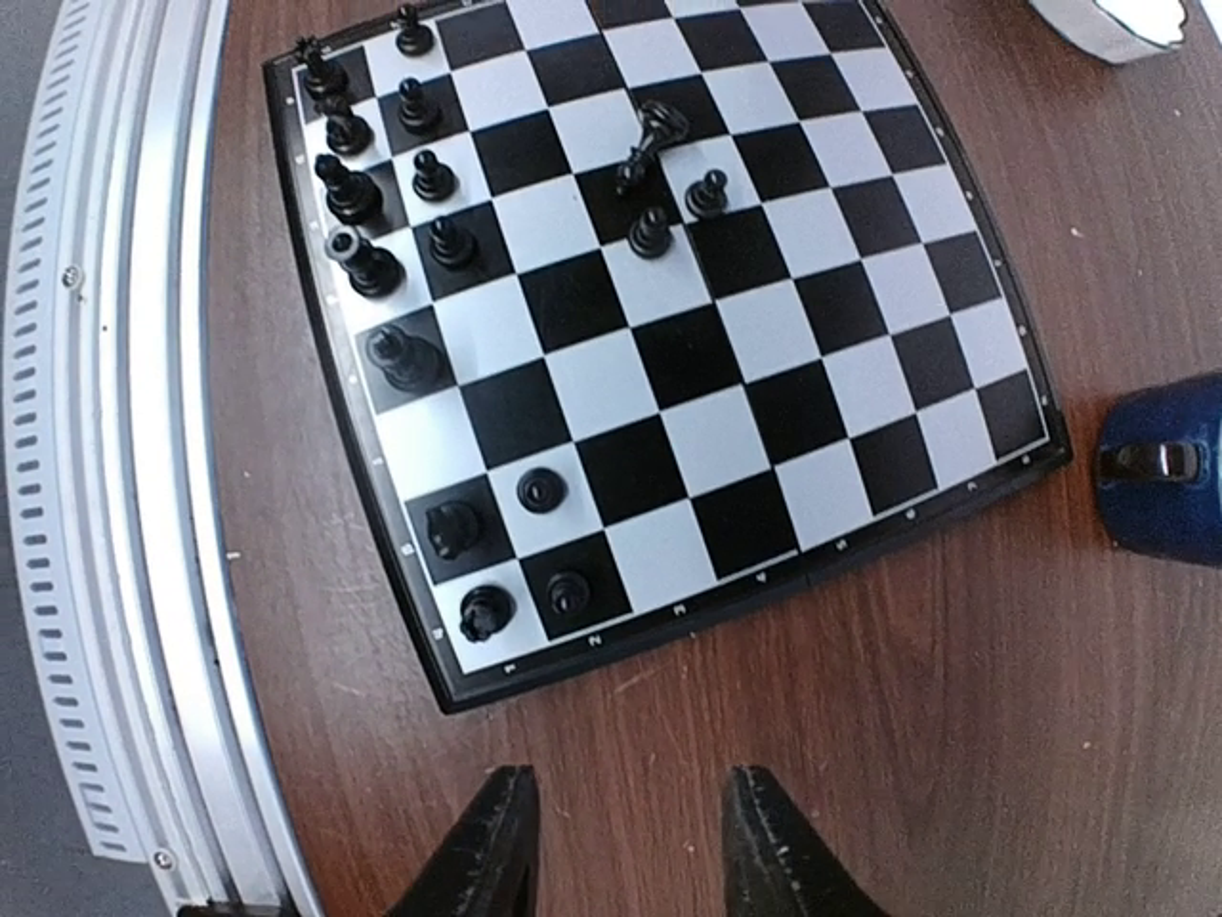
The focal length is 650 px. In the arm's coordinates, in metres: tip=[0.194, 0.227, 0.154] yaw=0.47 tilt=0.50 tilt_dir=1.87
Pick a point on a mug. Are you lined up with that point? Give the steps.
Mug: pixel (1163, 469)
Spot straight below the gripper: (595, 638)
Error right in the image ≈ 0.211 m
Error up in the image ≈ 0.052 m
Image right, in the arm's axes = (cos(yaw), sin(yaw)) = (cos(0.47), sin(0.47)) = (0.892, 0.453)
Image up, in the arm's axes = (-sin(yaw), cos(yaw)) = (-0.453, 0.892)
Move = error right × image right + error up × image up = 0.211 × (0.892, 0.453) + 0.052 × (-0.453, 0.892) = (0.165, 0.142) m
New position = tip + move = (0.194, 0.227) + (0.165, 0.142) = (0.359, 0.369) m
Length of the move = √(0.165² + 0.142²) = 0.218 m
Lined up (within 0.02 m)? 0.218 ≥ 0.02, so no
